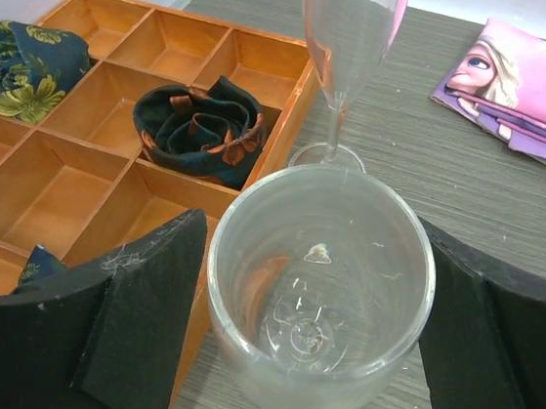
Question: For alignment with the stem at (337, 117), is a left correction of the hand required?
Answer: No.

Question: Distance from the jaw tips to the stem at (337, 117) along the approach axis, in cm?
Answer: 11.7

